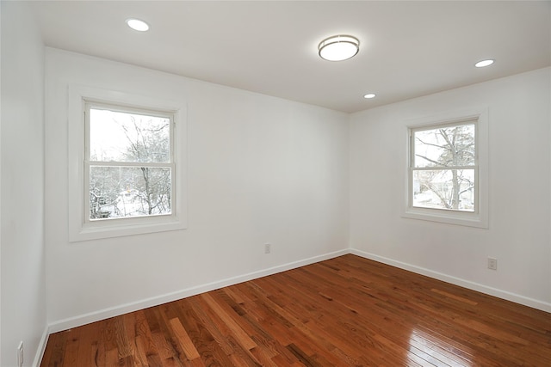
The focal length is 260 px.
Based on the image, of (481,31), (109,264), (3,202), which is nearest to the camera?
(3,202)

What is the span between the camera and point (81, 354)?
201 cm

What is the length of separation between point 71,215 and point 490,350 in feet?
12.2

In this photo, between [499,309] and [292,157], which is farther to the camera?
[292,157]

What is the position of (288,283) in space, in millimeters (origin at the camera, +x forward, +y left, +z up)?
(3373, -173, -1295)

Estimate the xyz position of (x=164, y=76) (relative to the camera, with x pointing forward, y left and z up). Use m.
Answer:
(2.82, 1.21, 1.17)

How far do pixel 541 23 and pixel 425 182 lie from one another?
7.24ft

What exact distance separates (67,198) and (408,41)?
10.8 feet

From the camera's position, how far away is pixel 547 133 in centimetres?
268

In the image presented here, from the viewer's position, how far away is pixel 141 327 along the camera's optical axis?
7.77 ft

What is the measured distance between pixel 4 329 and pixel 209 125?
2.40 metres

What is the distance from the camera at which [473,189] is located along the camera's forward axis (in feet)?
10.7

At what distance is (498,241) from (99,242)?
4.30 m

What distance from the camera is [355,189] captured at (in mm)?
4613

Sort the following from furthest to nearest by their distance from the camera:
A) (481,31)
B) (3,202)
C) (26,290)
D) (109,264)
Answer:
1. (109,264)
2. (481,31)
3. (26,290)
4. (3,202)

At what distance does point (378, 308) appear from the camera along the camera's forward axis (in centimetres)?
272

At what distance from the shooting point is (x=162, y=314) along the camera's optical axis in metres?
2.60

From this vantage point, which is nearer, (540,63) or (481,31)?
(481,31)

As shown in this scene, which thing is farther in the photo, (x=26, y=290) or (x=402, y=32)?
(x=402, y=32)

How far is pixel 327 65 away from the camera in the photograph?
264cm

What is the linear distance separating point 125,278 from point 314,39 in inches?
113

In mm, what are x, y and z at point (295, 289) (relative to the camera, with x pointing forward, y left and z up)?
(3191, -248, -1299)

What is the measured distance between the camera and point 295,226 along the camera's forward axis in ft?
13.0
